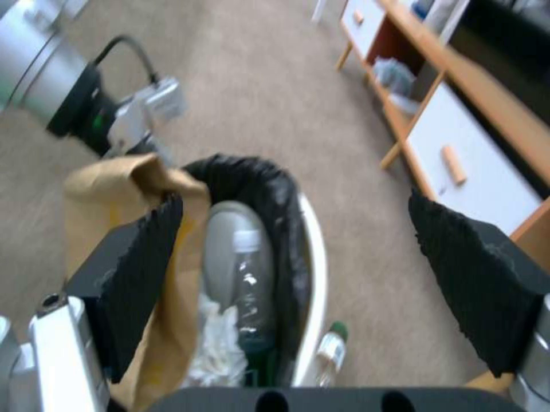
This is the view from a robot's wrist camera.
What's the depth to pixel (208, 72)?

111.6 cm, roughly.

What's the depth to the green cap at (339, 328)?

60.9 cm, roughly.

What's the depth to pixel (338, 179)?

103.6 cm, roughly.

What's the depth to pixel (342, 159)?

114.0 cm, roughly.

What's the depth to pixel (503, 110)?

78.9 cm, roughly.

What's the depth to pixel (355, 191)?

104.0 cm, roughly.

